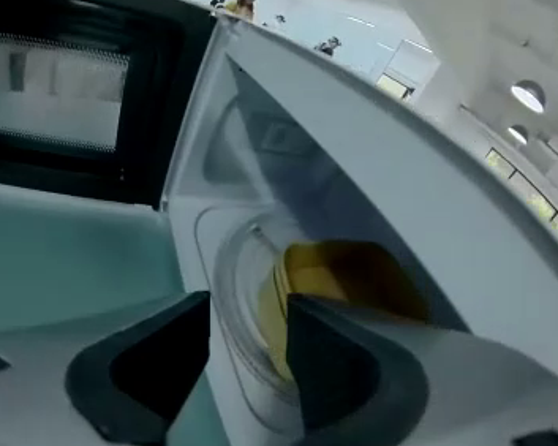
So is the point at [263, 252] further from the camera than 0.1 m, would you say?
Yes.
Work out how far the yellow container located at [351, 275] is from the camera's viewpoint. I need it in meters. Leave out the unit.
0.26
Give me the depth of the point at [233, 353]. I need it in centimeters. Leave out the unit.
20
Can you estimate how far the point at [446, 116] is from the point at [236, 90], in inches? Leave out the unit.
250
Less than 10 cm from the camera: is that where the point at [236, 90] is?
No.
